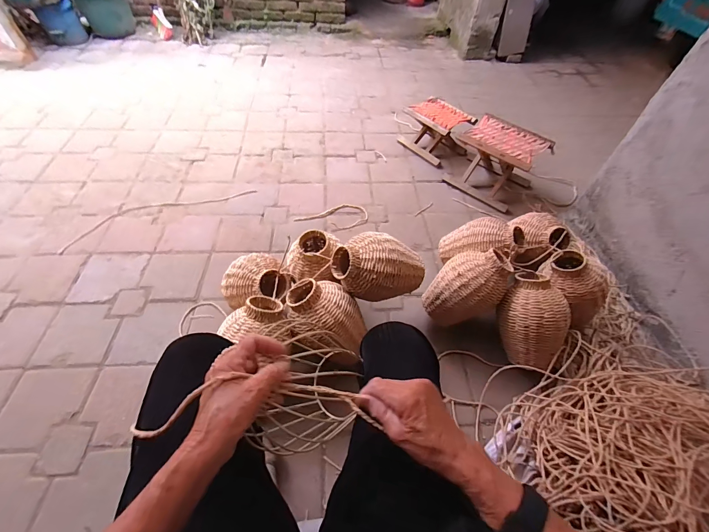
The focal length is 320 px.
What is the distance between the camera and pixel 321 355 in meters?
0.61

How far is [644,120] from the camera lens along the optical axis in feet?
3.60

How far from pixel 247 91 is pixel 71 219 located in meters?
1.24

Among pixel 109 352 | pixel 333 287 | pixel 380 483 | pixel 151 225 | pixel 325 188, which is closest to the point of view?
pixel 380 483

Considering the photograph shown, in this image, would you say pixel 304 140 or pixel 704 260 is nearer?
pixel 704 260

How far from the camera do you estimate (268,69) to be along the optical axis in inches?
88.52

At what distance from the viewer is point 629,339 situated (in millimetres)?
1113

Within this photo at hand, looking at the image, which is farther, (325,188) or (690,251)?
(325,188)

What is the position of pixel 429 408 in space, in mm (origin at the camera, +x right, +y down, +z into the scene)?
(79, 151, 344)

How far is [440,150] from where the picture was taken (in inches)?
66.87

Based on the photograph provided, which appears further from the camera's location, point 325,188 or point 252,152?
point 252,152

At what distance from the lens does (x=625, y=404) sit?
75.4 cm

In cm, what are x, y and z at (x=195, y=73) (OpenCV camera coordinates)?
(-104.2, -125.9, 212.2)

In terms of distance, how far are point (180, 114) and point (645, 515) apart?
2.33 m

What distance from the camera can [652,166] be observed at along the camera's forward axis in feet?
3.52

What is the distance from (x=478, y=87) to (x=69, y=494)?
287.4cm

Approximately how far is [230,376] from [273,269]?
21.34 inches

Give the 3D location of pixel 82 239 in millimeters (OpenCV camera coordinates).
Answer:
(-991, -98, 1182)

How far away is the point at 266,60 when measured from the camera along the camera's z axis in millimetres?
2339

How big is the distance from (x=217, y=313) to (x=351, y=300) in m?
0.46

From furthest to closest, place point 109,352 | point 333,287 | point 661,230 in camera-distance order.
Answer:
point 661,230
point 109,352
point 333,287

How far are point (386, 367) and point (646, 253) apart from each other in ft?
3.84

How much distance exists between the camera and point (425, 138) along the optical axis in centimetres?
168.3
